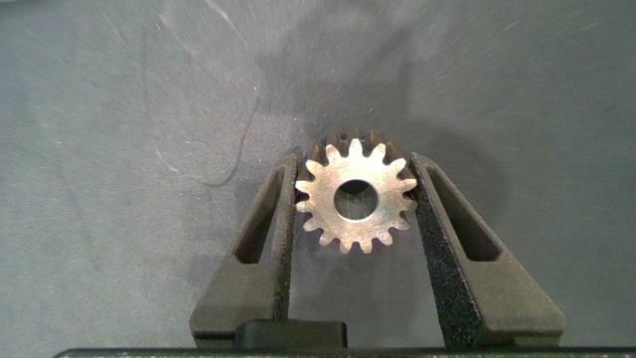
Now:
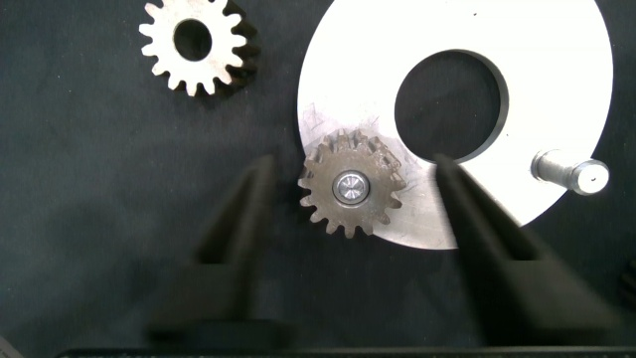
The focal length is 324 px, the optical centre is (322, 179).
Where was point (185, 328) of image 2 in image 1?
on the gripper
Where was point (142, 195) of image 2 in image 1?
out of view
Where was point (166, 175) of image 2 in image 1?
out of view
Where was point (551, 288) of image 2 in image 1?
on the gripper
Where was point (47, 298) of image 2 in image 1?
out of view
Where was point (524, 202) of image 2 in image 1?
out of view
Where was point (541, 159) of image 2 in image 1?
out of view
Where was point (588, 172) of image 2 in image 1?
out of view
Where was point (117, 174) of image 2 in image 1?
out of view
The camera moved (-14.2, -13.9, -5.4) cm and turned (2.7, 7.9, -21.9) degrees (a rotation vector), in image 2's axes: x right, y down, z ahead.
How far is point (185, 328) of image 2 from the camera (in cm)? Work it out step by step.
Match in image 1: it moves with the camera, so can't triangulate
Depth ≈ 6.4 cm
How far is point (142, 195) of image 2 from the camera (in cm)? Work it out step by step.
Match in image 1: out of view, so can't triangulate
Depth ≈ 16.8 cm
